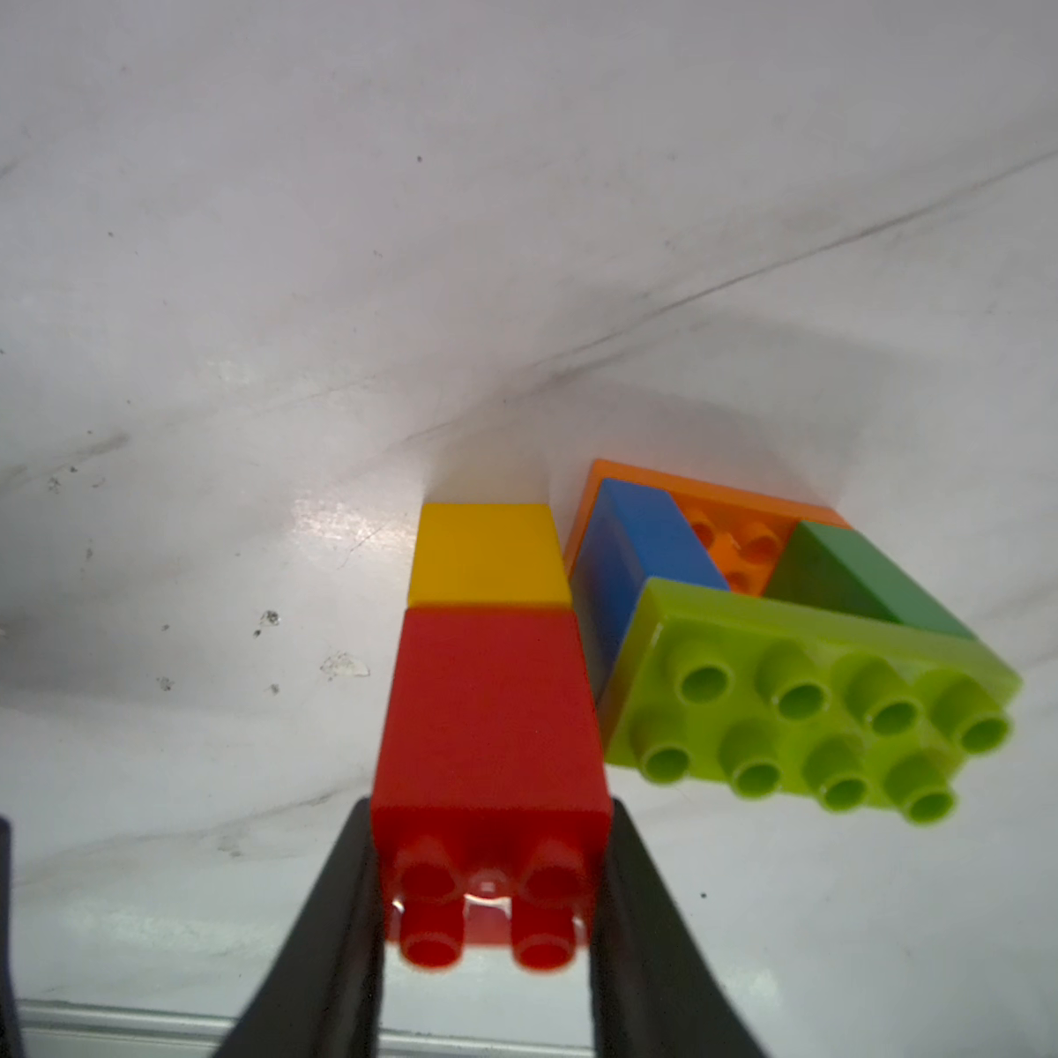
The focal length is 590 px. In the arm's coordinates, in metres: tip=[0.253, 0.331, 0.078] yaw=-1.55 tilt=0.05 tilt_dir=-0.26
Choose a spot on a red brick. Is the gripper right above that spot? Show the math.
Red brick: pixel (493, 713)
Where the gripper would land: (489, 844)
Error right in the picture ≈ 0.001 m
Error up in the picture ≈ 0.025 m
Picture right, in the arm's axes = (cos(yaw), sin(yaw)) = (cos(-1.55), sin(-1.55)) = (0.021, -1.000)
Picture up, in the arm's axes = (-sin(yaw), cos(yaw)) = (1.000, 0.021)
Move = error right * picture right + error up * picture up = 0.001 * (0.021, -1.000) + 0.025 * (1.000, 0.021) = (0.025, 0.000) m
Target = tip + move = (0.253, 0.331) + (0.025, 0.000) = (0.278, 0.331) m
Distance to move = sqrt(0.025^2 + 0.000^2) = 0.025 m
Lined up (within 0.02 m)? 0.025 >= 0.02, so no
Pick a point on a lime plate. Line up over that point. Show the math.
Lime plate: pixel (814, 706)
Where the gripper would land: (489, 844)
Error right in the picture ≈ 0.051 m
Error up in the picture ≈ 0.020 m
Picture right, in the arm's axes = (cos(yaw), sin(yaw)) = (cos(-1.55), sin(-1.55)) = (0.021, -1.000)
Picture up, in the arm's axes = (-sin(yaw), cos(yaw)) = (1.000, 0.021)
Move = error right * picture right + error up * picture up = 0.051 * (0.021, -1.000) + 0.020 * (1.000, 0.021) = (0.021, -0.051) m
Target = tip + move = (0.253, 0.331) + (0.021, -0.051) = (0.274, 0.280) m
Distance to move = sqrt(0.021^2 + (-0.051)^2) = 0.055 m
Lined up before moving (within 0.02 m)? 0.055 >= 0.02, so no
